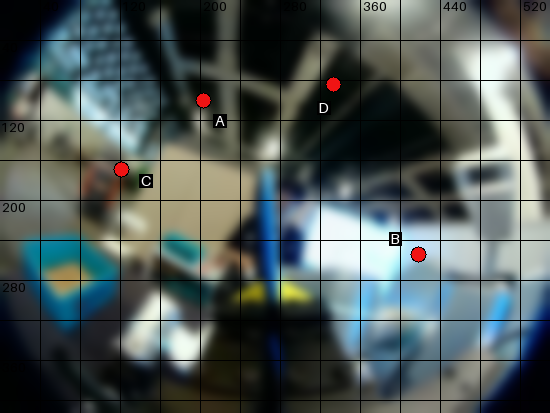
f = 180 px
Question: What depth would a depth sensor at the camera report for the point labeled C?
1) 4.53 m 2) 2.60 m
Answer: 2) 2.60 m

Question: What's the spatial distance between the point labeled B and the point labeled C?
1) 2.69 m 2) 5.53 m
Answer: 2) 5.53 m

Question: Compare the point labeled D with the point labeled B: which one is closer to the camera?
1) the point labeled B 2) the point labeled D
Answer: 1) the point labeled B

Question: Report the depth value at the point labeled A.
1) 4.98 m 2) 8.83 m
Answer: 1) 4.98 m

